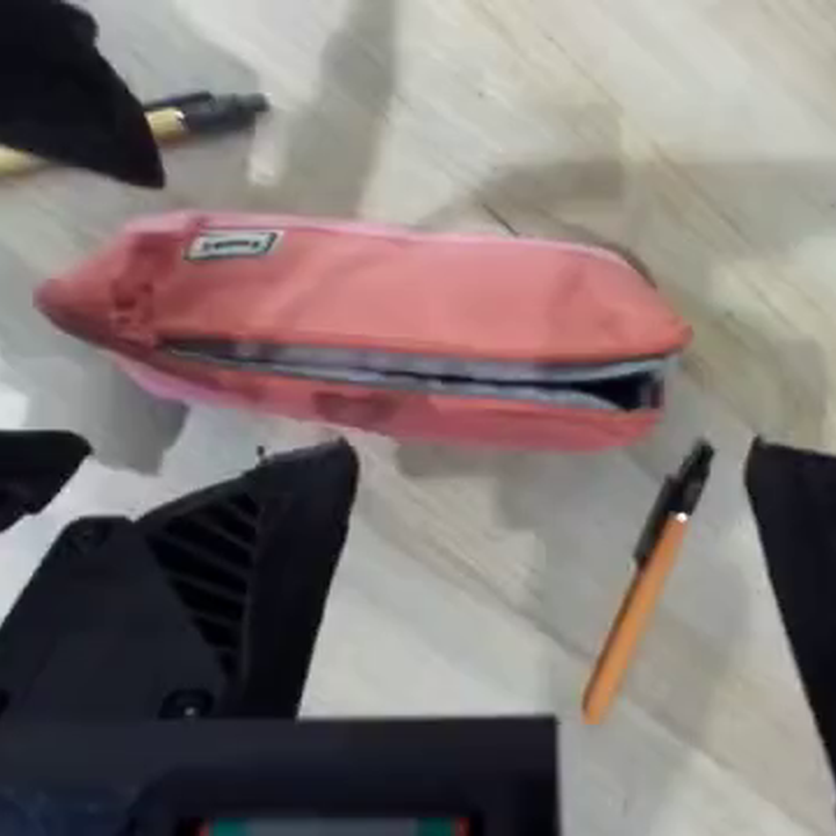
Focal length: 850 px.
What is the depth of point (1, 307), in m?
0.361
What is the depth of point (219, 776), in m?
0.095
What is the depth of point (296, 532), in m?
0.156
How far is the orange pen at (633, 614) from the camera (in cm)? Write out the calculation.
Physical size ≈ 14.6 cm
Edges: (591, 724), (700, 442)
Size in pixels = sqrt((700 - 591)^2 + (724 - 442)^2) = 302 px
Distance = focal length * physical size / size in pixels = 850 * 14.6 / 302 = 41.1 cm
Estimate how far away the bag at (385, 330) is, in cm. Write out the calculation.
Physical size ≈ 21.6 cm
Edges: (37, 298), (671, 358)
Size in pixels = sqrt((671 - 37)^2 + (358 - 298)^2) = 637 px
Distance = focal length * physical size / size in pixels = 850 * 21.6 / 637 = 28.8 cm
